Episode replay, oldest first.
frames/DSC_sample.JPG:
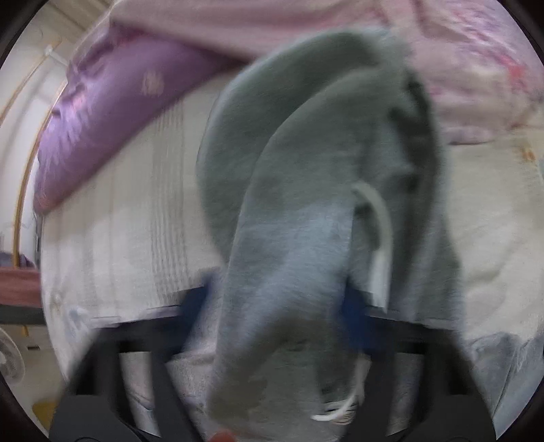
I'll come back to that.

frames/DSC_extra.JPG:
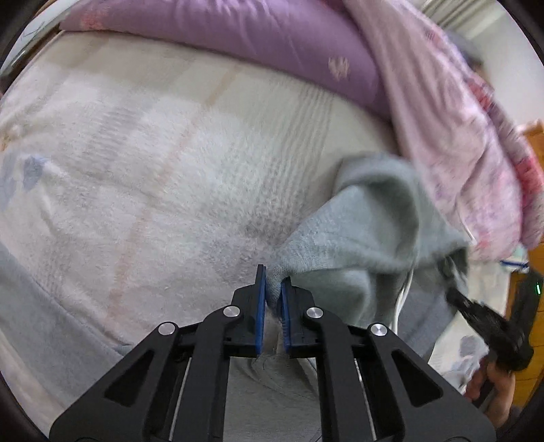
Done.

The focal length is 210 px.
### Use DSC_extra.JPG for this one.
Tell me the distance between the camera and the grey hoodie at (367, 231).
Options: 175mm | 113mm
175mm

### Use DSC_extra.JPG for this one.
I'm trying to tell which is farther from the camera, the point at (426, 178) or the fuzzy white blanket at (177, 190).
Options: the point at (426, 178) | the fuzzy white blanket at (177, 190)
the point at (426, 178)

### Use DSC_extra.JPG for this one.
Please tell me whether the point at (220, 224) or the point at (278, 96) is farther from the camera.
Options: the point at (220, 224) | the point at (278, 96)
the point at (278, 96)

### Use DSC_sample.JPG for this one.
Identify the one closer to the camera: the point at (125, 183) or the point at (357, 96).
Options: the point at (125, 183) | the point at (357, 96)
the point at (357, 96)

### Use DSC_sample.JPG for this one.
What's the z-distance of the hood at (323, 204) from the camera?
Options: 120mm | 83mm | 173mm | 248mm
120mm

